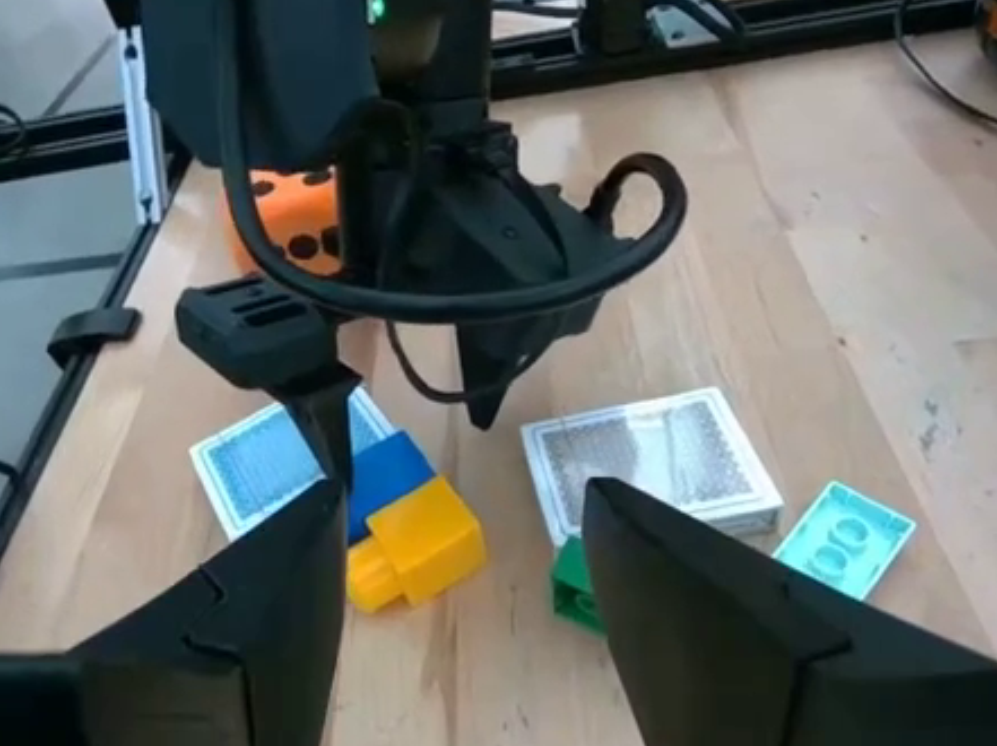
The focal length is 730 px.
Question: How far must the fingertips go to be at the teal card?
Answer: I estimate 23.6 centimeters.

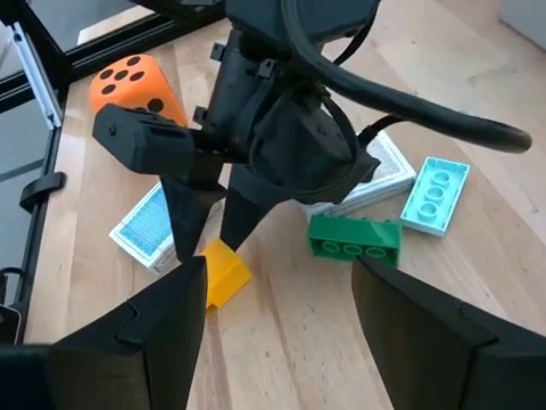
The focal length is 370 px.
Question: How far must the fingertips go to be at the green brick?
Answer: I estimate 16.2 centimeters.

